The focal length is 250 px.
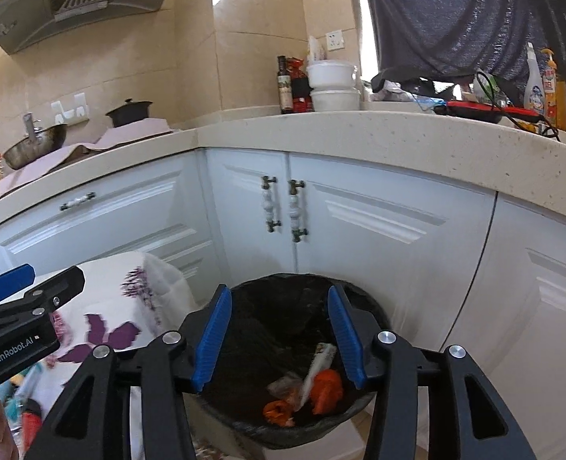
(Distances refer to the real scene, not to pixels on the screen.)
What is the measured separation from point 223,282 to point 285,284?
57.3cm

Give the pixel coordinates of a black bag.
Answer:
[364, 303]

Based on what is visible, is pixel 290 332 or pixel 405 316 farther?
pixel 290 332

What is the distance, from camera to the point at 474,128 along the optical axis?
15.7 cm

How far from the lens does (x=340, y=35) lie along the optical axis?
73.9 centimetres

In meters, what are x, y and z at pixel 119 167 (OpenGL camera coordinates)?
(-0.448, 0.171, -0.552)

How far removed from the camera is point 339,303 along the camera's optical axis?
0.341ft

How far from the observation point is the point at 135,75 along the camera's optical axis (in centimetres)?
87.4

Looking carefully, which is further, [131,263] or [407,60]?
[407,60]

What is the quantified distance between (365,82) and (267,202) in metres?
0.653

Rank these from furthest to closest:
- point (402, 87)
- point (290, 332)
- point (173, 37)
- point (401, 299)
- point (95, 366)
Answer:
point (173, 37), point (402, 87), point (290, 332), point (401, 299), point (95, 366)

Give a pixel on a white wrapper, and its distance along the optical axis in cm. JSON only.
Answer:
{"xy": [320, 361], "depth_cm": 36.5}

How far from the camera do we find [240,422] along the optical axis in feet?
0.593

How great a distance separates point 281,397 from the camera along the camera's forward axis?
12.63 inches

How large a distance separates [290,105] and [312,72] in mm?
149

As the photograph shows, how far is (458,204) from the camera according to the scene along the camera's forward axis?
224 mm

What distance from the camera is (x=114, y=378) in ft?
0.182

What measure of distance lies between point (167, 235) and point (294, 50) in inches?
34.99

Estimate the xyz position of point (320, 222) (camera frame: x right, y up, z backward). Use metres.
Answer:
(0.064, 0.012, -0.424)
